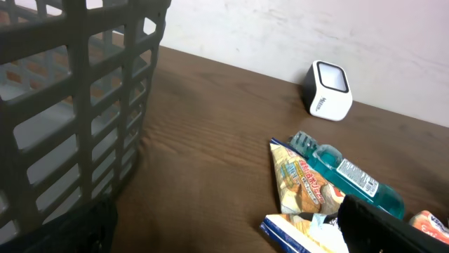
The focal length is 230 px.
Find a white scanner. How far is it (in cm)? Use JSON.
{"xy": [330, 89], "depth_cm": 47.3}
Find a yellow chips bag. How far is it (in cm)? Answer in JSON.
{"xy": [302, 186], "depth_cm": 27.4}
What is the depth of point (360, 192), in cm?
30.6
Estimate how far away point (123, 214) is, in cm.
23.2
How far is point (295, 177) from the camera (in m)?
0.285
